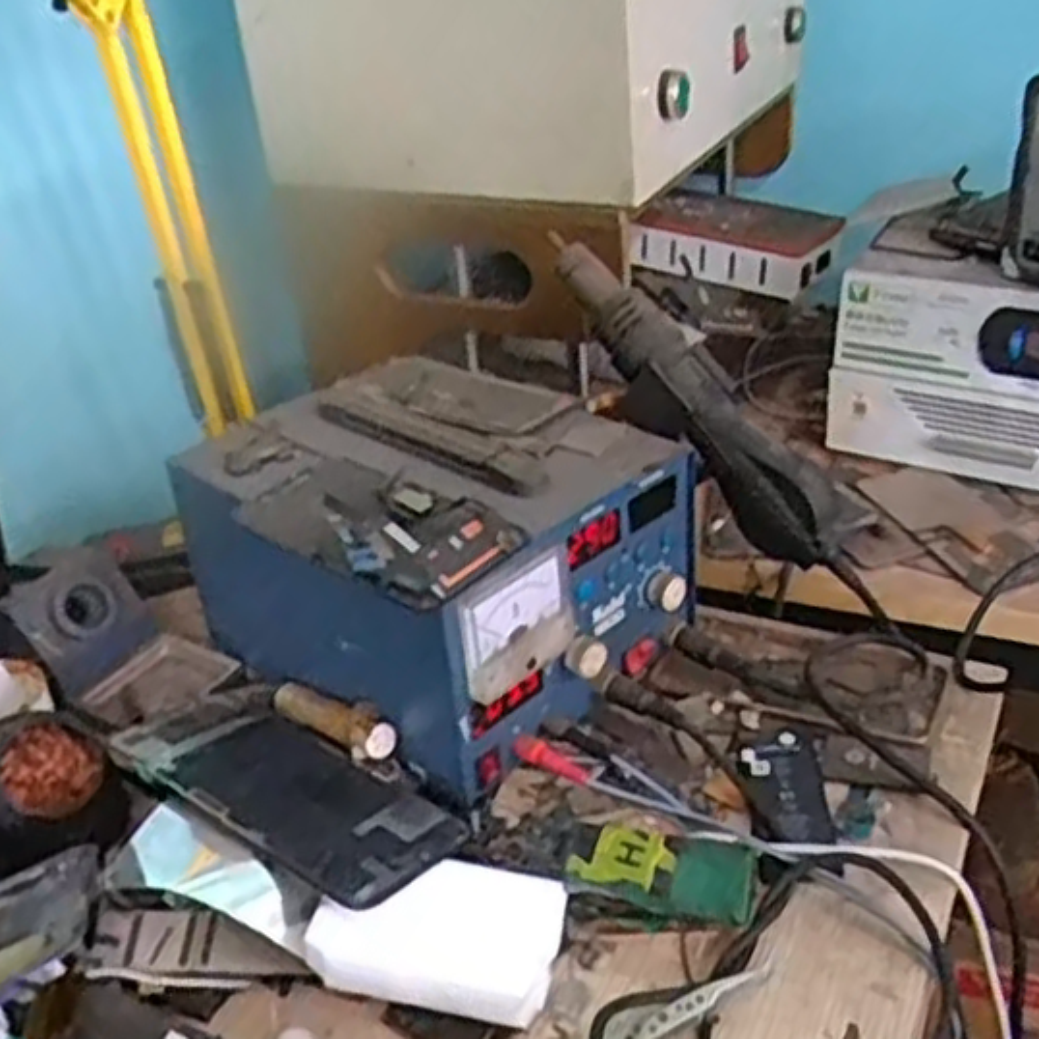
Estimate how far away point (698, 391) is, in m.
0.624
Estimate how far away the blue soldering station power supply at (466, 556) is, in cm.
63.9
